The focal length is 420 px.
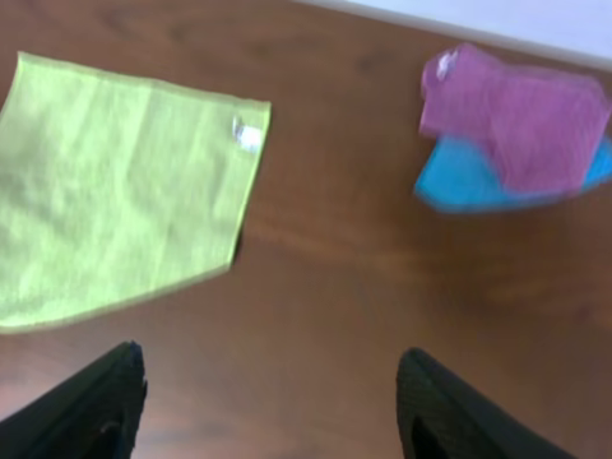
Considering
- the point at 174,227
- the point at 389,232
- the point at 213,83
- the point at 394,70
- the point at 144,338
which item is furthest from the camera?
the point at 394,70

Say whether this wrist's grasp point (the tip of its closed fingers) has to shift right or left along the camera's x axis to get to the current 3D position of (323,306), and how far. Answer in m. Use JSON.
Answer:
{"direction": "right", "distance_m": 0.025}

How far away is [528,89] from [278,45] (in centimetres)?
29.5

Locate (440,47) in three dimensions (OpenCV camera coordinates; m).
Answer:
(0.172, -0.235, 0.548)

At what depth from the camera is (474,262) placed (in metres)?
0.46

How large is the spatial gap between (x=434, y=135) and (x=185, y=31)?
0.34m

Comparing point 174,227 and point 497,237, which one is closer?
point 174,227

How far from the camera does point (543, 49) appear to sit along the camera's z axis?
569 mm

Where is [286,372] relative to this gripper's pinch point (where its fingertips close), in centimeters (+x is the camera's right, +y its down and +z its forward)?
(-1.1, 10.2, 29.8)

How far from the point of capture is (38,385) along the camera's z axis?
36.0 cm

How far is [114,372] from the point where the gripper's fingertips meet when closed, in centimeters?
3.5

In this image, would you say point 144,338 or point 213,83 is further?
point 213,83

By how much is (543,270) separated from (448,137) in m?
0.18

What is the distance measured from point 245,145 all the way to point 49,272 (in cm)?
24.4

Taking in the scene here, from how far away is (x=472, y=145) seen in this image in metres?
0.48

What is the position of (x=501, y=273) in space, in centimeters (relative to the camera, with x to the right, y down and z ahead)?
(20.5, 4.6, 45.4)

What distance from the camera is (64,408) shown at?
0.197 ft

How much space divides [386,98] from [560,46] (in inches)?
10.25

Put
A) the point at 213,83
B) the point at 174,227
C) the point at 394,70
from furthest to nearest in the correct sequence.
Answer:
1. the point at 394,70
2. the point at 213,83
3. the point at 174,227

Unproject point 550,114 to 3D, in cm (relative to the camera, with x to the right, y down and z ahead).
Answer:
(26.3, -12.5, 47.0)

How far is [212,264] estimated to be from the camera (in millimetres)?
416

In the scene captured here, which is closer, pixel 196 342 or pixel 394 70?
pixel 196 342

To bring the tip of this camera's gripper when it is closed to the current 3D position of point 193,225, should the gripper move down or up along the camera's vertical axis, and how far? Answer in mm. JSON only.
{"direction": "up", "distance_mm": 39}

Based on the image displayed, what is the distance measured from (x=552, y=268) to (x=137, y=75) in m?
0.52

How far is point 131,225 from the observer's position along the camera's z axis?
0.42 meters

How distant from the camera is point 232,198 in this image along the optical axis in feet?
1.45

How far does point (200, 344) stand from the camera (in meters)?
0.39
